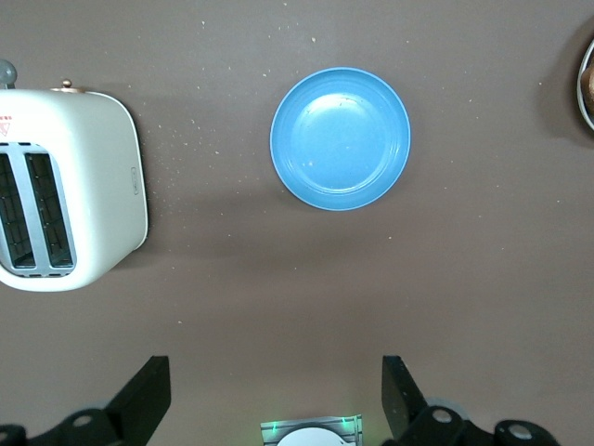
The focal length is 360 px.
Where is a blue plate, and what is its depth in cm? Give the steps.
Pixel: (341, 125)
Opposite edges: (340, 68), (340, 210)
Span in pixels = 210 - 68 = 142 px
True span: about 19.8 cm
Distance = focal length * true span / span in pixels = 360 * 19.8 / 142 = 50.2 cm
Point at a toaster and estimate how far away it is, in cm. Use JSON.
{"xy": [72, 197], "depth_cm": 37.9}
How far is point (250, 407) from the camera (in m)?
0.678
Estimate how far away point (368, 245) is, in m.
0.583
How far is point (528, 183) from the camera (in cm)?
56.1
